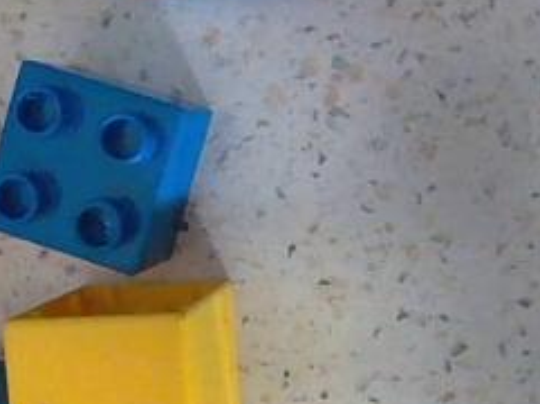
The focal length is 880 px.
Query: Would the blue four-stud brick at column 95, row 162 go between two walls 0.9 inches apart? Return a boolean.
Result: False
